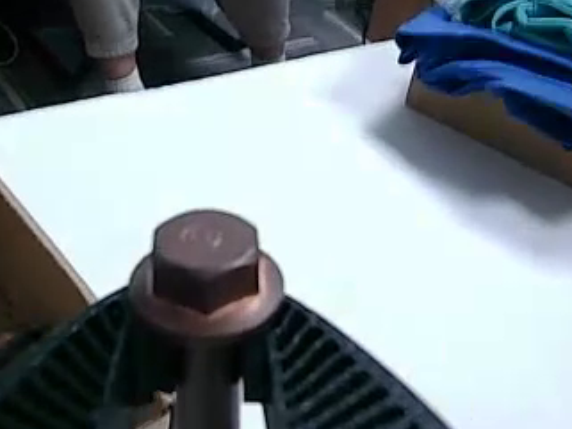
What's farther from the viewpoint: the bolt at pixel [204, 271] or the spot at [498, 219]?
The spot at [498, 219]
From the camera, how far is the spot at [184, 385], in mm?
~115 mm
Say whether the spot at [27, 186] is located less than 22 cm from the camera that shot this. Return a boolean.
False
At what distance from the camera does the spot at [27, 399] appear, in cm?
~9.7 cm
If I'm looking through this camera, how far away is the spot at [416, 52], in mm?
~443 mm
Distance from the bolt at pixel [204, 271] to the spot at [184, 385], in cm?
~1.8 cm
